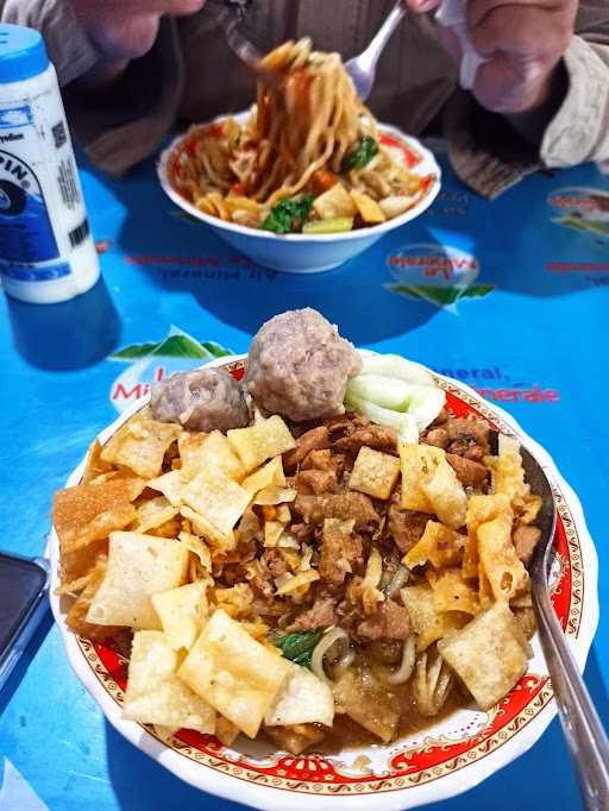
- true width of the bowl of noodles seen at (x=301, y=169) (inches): 7.1
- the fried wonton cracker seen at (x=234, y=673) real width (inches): 1.7
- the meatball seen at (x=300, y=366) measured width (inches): 1.9
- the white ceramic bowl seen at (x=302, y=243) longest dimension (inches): 6.0
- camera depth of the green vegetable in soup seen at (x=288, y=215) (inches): 24.1
